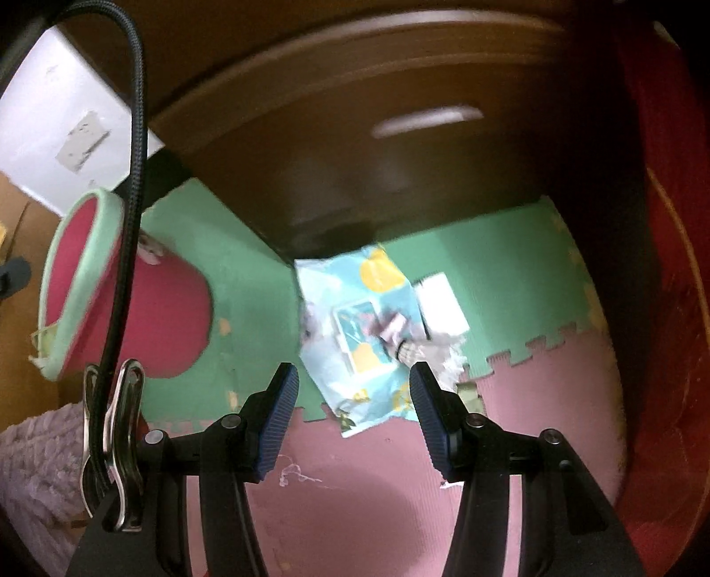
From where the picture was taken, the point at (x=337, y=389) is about 307 millimetres away.
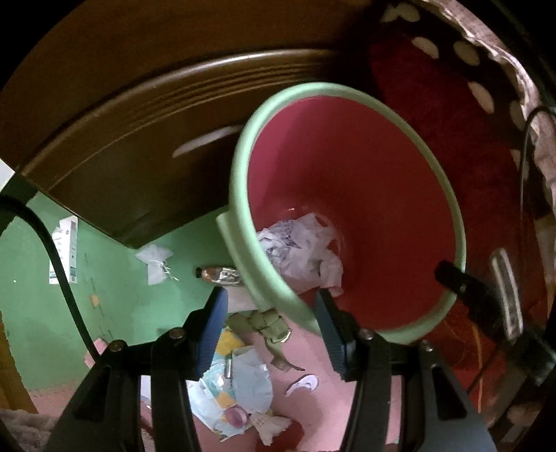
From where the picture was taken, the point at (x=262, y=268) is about 133 millimetres away.
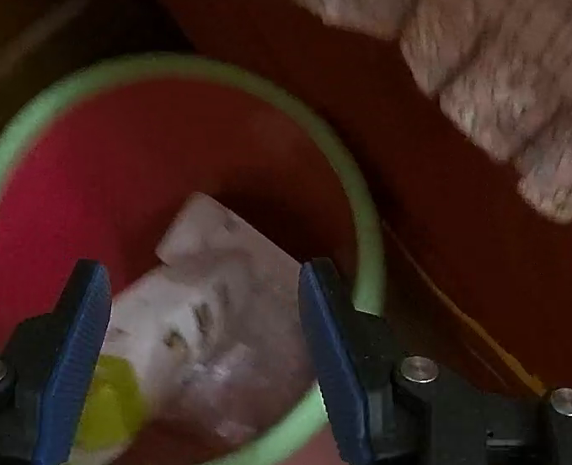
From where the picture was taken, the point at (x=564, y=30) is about 81 millimetres away.
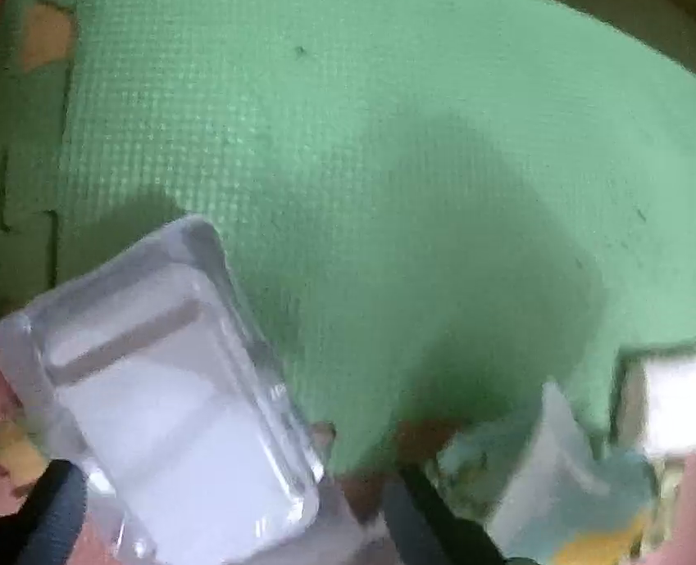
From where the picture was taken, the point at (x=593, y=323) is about 202 millimetres away.
